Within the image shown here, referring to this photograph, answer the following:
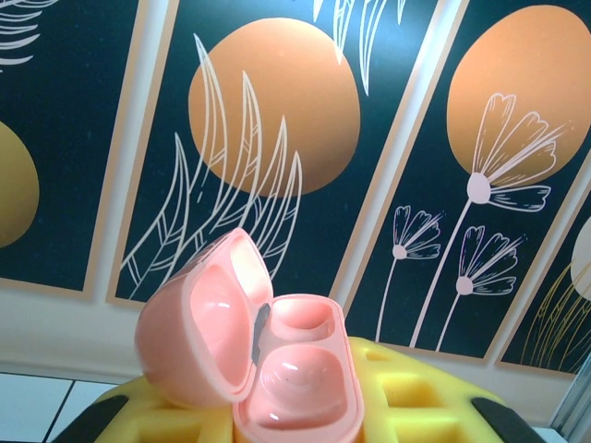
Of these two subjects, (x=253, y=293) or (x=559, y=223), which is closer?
(x=253, y=293)

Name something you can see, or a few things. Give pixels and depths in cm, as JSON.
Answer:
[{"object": "open salmon charging case", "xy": [276, 369], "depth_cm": 7.1}]

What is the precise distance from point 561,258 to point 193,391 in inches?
30.80

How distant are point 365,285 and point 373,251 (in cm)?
5.9

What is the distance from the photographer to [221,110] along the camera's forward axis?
464 mm

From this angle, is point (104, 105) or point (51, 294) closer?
point (104, 105)

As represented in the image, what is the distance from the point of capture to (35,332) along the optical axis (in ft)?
1.652

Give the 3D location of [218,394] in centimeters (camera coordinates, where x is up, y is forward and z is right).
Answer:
(-2.7, 5.8, -1.2)

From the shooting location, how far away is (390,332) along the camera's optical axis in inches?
24.69

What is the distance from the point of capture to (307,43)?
0.461 m

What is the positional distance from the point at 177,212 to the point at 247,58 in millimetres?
218

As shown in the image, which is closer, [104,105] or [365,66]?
[104,105]

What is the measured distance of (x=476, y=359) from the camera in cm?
68.9

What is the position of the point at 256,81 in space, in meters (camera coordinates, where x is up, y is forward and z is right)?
(0.180, 0.462, -0.048)

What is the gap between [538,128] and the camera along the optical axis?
564mm

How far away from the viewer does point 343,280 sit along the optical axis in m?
0.576

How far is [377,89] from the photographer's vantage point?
0.495m

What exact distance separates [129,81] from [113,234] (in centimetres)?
19.7
